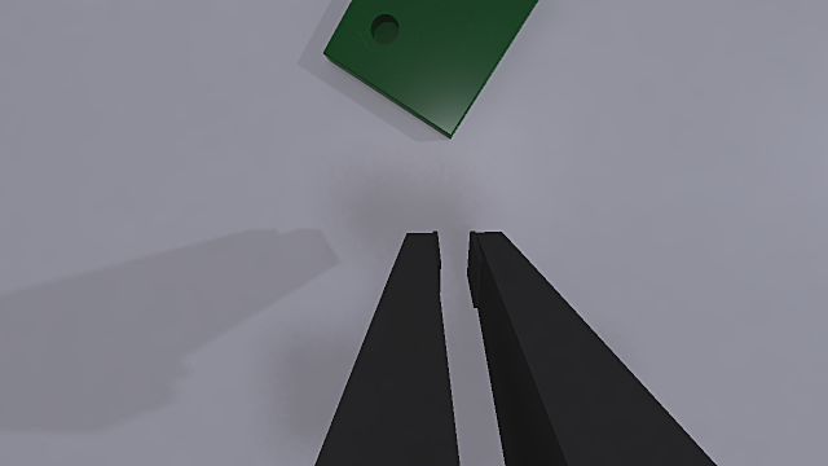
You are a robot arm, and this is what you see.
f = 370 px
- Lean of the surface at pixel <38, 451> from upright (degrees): 90
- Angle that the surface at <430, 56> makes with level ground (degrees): 0
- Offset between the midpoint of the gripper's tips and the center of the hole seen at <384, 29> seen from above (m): 0.075
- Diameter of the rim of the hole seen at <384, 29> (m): 0.010
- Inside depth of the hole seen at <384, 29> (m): 0.006
